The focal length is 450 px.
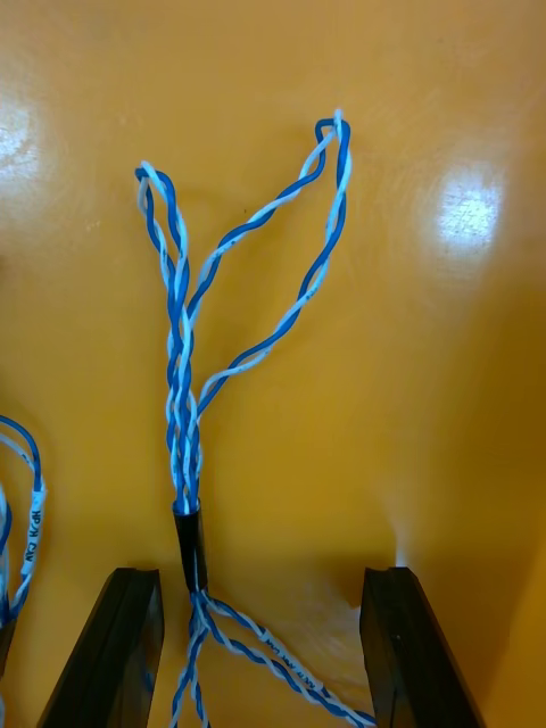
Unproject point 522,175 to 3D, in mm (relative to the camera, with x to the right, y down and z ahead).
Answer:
(49, -35, 83)

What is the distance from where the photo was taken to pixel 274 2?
75mm

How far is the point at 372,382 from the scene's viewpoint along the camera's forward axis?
0.304 feet

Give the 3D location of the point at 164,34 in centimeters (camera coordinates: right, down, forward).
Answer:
(-1.7, -5.6, 7.5)

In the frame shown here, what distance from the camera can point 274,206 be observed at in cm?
8.3

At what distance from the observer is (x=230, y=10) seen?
0.075 meters

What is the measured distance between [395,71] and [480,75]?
0.050 ft

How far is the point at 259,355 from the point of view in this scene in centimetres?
9.0

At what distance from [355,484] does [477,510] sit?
30mm

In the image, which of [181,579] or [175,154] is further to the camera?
[181,579]

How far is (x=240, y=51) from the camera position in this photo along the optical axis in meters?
0.076

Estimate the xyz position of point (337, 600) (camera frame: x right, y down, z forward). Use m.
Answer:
(0.018, 0.057, 0.107)

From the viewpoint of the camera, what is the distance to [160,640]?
0.323 ft

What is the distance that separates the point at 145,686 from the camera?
3.44 inches

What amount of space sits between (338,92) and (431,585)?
0.109 meters

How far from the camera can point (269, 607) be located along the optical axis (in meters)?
0.107

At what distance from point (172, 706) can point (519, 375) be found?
0.381ft

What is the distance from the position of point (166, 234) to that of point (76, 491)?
0.189 feet

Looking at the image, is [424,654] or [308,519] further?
[308,519]

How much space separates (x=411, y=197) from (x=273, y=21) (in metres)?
0.038
